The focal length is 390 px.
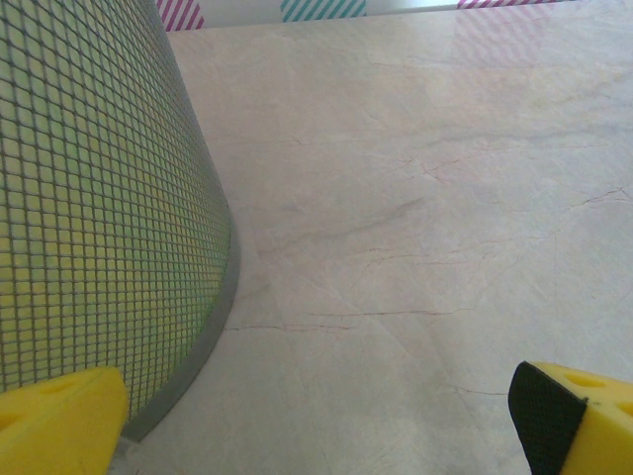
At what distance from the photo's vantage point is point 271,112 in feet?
0.959

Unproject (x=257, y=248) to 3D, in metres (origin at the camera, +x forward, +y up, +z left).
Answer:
(0.212, -0.005, 0.029)

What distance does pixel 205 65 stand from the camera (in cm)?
35.7

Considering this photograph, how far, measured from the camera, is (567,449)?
0.244ft

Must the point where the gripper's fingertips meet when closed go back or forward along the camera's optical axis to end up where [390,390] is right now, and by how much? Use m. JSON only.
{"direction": "forward", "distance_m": 0.063}

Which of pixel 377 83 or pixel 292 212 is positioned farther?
pixel 377 83

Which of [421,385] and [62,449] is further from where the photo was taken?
[421,385]

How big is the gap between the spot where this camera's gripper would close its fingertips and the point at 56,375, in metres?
0.077

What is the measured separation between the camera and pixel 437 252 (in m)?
0.193

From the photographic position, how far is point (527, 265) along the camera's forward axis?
181mm

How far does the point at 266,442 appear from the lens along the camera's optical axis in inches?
5.90

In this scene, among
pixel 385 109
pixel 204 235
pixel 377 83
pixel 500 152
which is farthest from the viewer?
pixel 377 83

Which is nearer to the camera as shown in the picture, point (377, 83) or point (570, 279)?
point (570, 279)

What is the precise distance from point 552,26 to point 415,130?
17.2cm

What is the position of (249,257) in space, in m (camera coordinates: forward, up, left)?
(0.208, -0.010, 0.033)

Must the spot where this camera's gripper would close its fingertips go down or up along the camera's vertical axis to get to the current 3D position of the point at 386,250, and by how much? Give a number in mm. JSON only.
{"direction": "up", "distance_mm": 29}

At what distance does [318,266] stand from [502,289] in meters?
0.087

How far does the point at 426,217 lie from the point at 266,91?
17.9cm

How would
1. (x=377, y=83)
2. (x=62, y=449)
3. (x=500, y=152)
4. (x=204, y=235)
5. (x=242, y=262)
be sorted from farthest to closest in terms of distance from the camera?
1. (x=377, y=83)
2. (x=500, y=152)
3. (x=242, y=262)
4. (x=204, y=235)
5. (x=62, y=449)

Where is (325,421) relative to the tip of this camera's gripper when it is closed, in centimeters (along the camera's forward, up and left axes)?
(5.9, -3.6, -0.4)

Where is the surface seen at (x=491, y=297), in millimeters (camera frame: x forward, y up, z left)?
(174, -26, -81)

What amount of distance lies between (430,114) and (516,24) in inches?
5.70

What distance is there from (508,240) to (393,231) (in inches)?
2.23

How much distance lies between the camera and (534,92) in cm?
26.2

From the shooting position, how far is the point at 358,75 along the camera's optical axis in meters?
0.307

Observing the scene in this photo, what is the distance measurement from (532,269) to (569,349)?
39mm

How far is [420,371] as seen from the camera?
0.519ft
